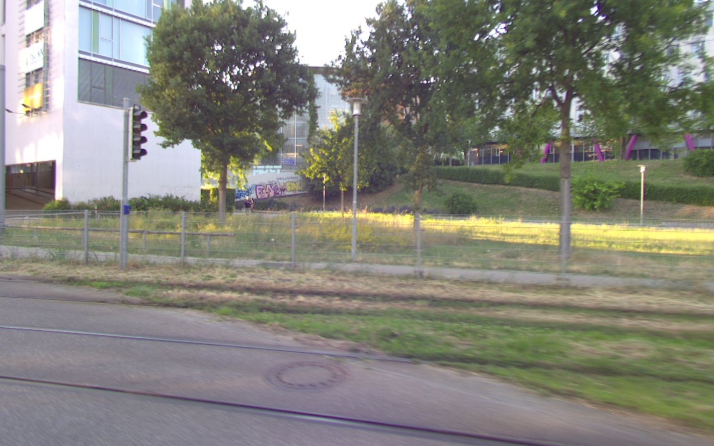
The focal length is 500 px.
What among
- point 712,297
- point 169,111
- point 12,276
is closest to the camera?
point 712,297

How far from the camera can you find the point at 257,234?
16.1 metres

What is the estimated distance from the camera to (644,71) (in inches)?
528

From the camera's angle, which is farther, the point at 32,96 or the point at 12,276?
the point at 32,96

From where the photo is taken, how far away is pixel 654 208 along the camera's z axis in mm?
44023

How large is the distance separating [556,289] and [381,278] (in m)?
3.07

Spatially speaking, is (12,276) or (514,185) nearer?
(12,276)

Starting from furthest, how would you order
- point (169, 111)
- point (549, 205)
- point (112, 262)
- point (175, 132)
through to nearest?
point (549, 205)
point (175, 132)
point (169, 111)
point (112, 262)

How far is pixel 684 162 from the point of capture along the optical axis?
161 feet

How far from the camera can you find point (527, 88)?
14.5 meters

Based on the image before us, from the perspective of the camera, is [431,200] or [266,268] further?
[431,200]

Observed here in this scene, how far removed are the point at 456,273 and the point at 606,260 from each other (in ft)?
13.1

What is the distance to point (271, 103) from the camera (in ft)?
74.1

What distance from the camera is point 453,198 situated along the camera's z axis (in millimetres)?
50426

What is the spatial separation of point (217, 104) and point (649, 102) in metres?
16.5

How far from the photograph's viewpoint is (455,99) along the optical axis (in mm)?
16132

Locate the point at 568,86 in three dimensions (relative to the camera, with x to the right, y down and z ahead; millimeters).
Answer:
(5964, -3764, 14430)

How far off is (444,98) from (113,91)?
24.6 metres

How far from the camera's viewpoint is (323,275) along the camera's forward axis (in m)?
9.87

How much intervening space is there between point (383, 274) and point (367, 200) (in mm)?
50081

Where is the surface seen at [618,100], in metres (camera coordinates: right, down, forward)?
(7.31, -3.34, 14.42)

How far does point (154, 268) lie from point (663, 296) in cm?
950

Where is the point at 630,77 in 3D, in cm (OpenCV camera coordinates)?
(699, -365, 1318)
